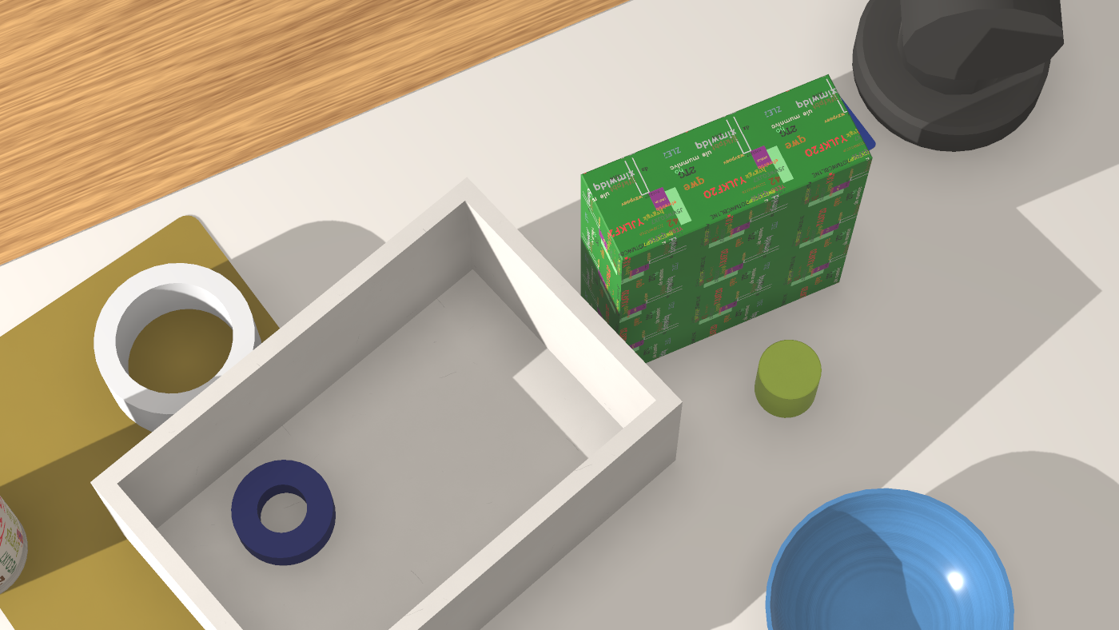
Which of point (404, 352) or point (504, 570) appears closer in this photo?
point (504, 570)

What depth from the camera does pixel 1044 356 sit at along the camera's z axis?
1.65 meters

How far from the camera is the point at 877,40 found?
1.70 meters

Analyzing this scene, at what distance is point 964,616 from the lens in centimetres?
157.8

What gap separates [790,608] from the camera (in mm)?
1572

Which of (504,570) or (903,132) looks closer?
(504,570)

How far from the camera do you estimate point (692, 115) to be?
1715mm

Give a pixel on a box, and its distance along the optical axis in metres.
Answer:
(722, 220), 1.468 metres

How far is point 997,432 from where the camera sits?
1.63 metres

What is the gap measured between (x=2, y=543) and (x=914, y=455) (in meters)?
0.58

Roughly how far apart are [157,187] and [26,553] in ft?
3.59

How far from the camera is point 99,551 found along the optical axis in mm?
1609

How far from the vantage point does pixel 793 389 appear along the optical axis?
1603 millimetres

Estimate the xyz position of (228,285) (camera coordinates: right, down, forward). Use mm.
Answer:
(-215, -19, 1621)

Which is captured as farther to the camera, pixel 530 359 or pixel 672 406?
pixel 530 359

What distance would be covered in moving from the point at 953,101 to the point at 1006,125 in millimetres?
40

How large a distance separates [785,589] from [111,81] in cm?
136.2

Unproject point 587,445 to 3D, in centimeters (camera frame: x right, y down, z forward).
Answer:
(1.9, 8.5, 162.8)
